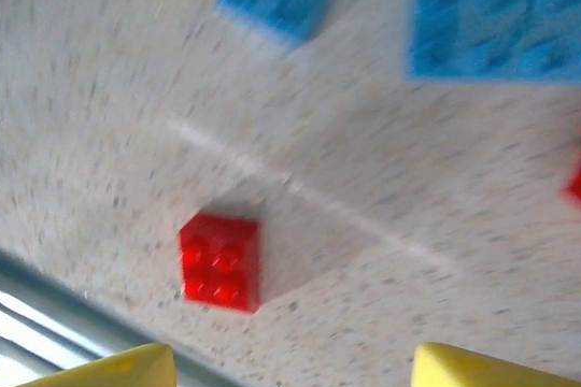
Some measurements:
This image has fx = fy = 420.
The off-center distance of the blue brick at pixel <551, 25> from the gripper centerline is 72 millimetres right.
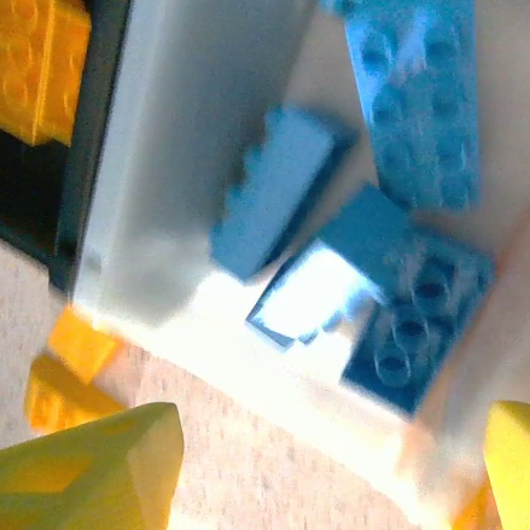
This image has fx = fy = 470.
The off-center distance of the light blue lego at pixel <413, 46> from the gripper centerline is 22 millimetres right.
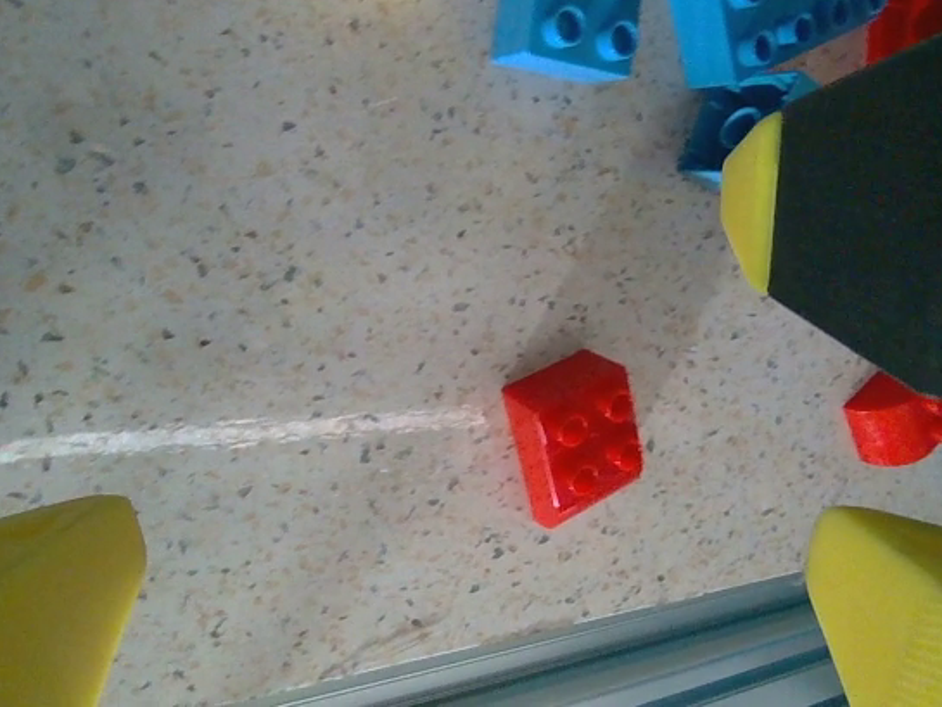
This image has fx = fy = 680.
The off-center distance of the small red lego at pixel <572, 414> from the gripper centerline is 27 millimetres right.
